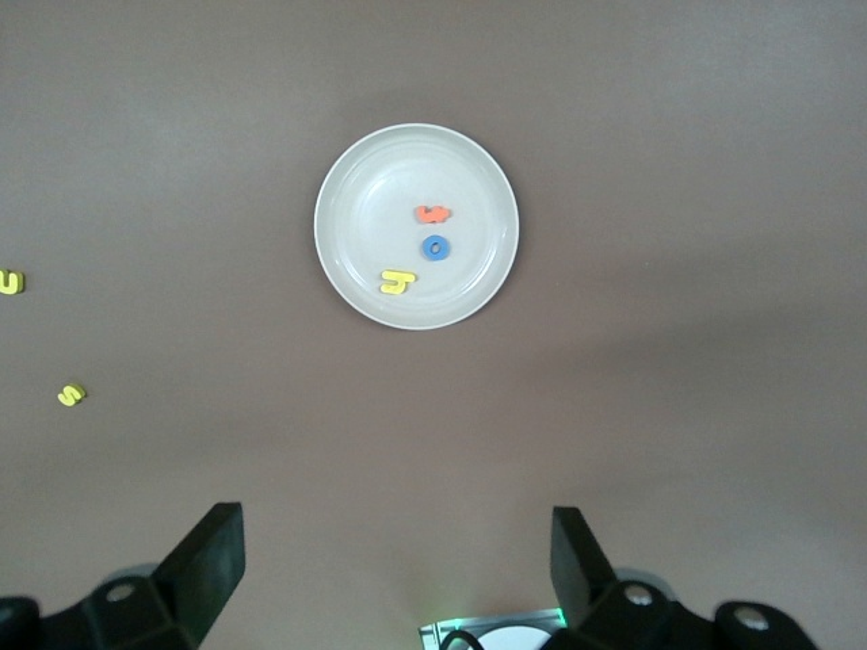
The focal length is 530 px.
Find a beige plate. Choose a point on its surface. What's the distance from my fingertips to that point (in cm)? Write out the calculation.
Where the fingertips would meet: at (402, 517), depth ≈ 16.4 cm
Beige plate: at (346, 190), depth ≈ 51.0 cm
Ahead = object depth − fingertip depth = 51.0 − 16.4 = 34.6 cm
Right of the fingertips ≈ -7.8 cm
Down from the fingertips ≈ -19.3 cm
Straight-line distance = √(ahead² + right² + down²) = √(34.6² + (-7.8)² + (-19.3)²) = 40.4 cm
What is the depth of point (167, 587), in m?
0.113
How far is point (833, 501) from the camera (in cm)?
60.9
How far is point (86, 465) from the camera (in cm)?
61.1
